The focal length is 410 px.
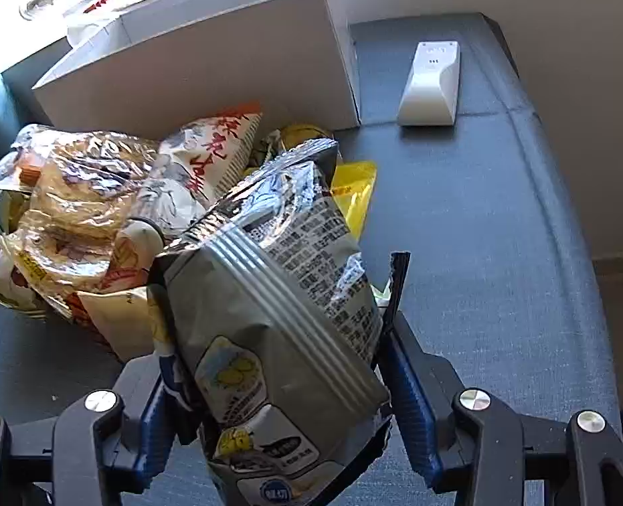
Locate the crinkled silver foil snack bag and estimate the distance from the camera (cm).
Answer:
(286, 328), 7.1 cm

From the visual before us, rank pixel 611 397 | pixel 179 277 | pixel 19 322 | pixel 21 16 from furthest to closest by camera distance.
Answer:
1. pixel 21 16
2. pixel 19 322
3. pixel 611 397
4. pixel 179 277

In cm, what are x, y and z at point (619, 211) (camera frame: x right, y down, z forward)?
(61.1, -6.5, 64.3)

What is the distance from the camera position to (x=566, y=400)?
15.3 cm

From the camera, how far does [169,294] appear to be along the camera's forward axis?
76 millimetres

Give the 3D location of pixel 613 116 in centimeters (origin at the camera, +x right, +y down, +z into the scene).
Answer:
(48.8, -20.1, 50.0)

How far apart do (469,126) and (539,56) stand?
32.1 cm

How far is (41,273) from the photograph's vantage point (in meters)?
0.20

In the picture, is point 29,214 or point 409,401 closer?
point 409,401

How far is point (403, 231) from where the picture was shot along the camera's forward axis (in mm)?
241

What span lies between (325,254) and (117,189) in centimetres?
21.1

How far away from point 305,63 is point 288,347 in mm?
259

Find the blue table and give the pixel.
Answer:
[493, 288]

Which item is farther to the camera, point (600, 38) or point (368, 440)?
point (600, 38)

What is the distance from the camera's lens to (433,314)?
202mm

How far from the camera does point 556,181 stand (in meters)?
0.23

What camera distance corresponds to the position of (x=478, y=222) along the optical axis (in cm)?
23.1

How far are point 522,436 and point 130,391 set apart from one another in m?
0.08

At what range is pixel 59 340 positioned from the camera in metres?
0.25
